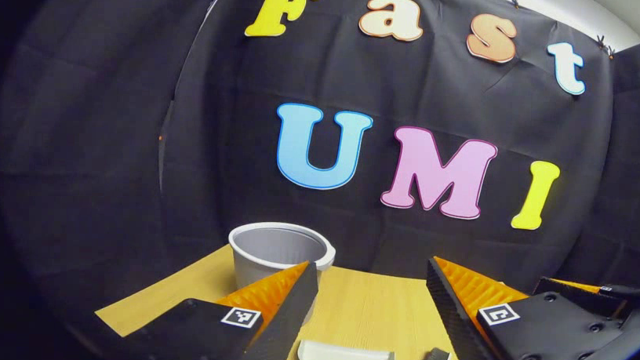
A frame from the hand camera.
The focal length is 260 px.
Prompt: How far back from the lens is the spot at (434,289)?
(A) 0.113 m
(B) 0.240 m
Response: (A) 0.113 m

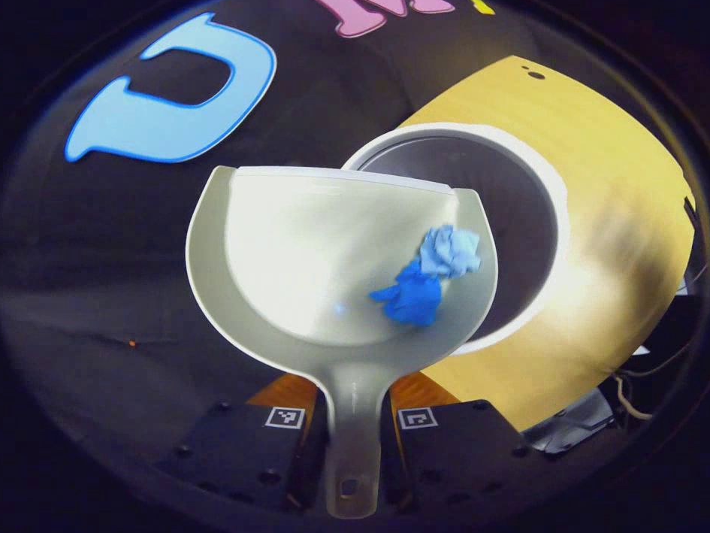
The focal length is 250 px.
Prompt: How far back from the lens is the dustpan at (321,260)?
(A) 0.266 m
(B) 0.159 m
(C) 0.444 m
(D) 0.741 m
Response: (B) 0.159 m

